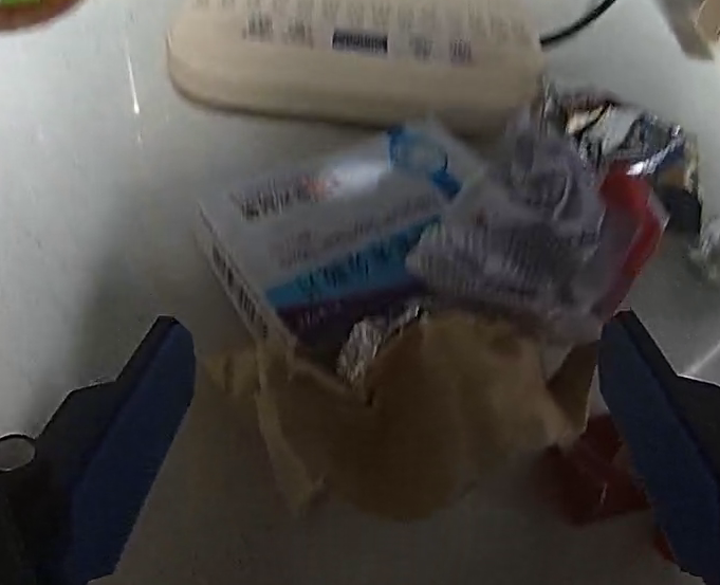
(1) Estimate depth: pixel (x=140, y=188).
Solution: Approximately 244 millimetres
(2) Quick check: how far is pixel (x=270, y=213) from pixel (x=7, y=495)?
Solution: Approximately 152 millimetres
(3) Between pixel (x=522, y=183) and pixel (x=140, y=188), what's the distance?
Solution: Approximately 148 millimetres
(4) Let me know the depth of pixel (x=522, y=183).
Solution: Approximately 179 millimetres
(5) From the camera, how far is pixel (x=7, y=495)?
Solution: Approximately 71 millimetres
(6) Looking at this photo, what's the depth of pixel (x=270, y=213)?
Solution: Approximately 212 millimetres
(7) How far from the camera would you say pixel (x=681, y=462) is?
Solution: Approximately 80 millimetres
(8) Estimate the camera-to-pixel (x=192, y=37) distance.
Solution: Approximately 258 millimetres
